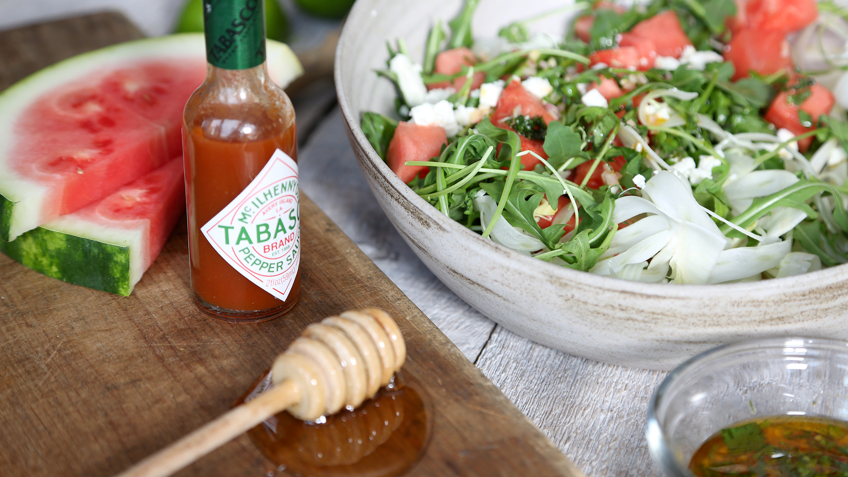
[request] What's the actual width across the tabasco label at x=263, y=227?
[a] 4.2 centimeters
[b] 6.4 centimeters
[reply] [a] 4.2 centimeters
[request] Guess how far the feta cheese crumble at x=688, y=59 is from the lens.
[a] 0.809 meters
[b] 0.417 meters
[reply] [b] 0.417 meters
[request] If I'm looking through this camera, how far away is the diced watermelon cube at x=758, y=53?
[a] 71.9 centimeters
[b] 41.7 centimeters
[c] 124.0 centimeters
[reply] [b] 41.7 centimeters
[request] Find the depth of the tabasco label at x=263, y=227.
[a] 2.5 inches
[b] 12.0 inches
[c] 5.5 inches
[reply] [b] 12.0 inches
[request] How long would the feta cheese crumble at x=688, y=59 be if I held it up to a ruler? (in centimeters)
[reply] 2.8 centimeters
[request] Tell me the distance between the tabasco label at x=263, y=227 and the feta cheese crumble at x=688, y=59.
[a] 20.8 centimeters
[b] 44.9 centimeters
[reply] [a] 20.8 centimeters
